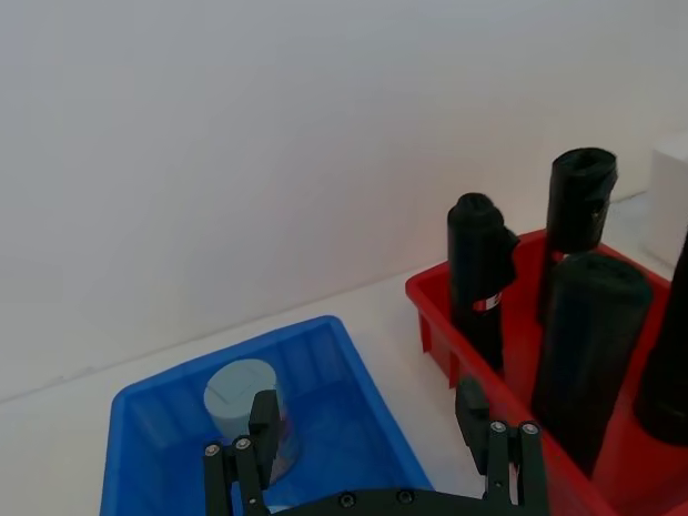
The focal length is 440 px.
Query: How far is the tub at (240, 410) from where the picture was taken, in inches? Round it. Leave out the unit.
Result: 10
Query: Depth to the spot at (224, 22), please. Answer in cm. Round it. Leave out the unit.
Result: 32
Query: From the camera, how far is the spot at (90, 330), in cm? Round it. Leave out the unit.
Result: 40
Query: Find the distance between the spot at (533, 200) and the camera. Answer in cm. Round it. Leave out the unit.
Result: 51
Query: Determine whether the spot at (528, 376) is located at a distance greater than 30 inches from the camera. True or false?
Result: False.
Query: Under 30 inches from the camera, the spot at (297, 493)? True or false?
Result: True.
